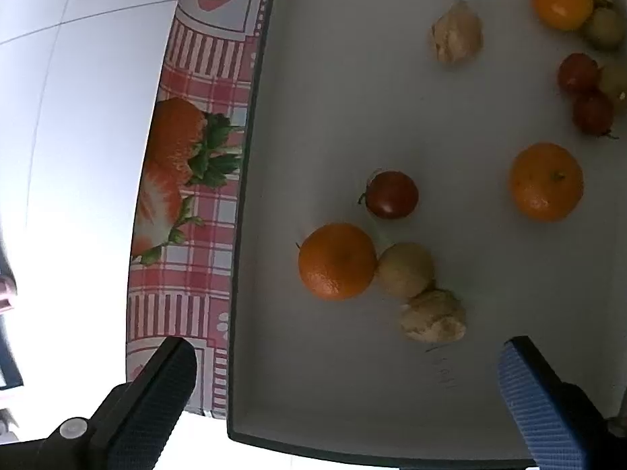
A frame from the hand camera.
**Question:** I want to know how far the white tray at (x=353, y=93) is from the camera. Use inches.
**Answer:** 8.2 inches

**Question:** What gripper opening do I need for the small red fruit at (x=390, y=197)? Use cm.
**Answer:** 2.5 centimetres

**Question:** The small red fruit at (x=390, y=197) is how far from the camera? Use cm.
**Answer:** 18.9 centimetres

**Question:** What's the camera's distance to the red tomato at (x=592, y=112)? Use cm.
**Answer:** 18.4 centimetres

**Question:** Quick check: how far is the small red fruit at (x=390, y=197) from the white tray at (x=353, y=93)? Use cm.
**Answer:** 6.2 centimetres

